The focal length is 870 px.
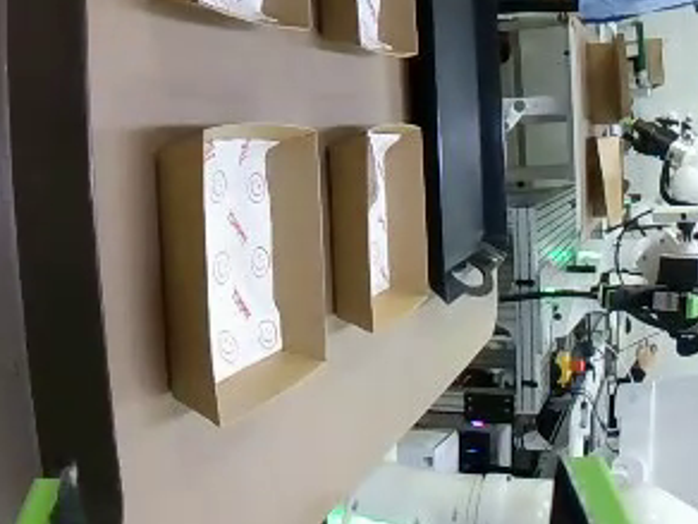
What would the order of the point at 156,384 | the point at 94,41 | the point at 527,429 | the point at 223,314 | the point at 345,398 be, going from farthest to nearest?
the point at 527,429 > the point at 345,398 > the point at 223,314 > the point at 156,384 > the point at 94,41

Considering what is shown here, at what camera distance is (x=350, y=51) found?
669mm

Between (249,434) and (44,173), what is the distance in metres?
0.242

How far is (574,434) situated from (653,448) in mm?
271

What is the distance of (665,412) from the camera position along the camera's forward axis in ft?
8.329

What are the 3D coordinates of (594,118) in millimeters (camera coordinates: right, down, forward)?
(789, -454, 2686)

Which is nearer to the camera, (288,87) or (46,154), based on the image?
(46,154)

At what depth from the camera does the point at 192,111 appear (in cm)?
45.4

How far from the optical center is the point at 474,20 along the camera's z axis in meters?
0.980

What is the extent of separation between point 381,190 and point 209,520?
1.093ft

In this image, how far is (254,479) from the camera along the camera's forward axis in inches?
20.33

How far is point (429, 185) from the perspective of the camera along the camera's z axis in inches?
31.38

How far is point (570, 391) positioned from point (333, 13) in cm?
218.8

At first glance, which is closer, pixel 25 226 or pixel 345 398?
pixel 25 226

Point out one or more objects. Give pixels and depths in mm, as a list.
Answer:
- boxes (233,264): 490 mm

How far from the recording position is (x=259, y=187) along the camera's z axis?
1.685 feet

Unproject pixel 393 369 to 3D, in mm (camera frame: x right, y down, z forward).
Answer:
(39, 96, 766)

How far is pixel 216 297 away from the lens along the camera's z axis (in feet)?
1.554
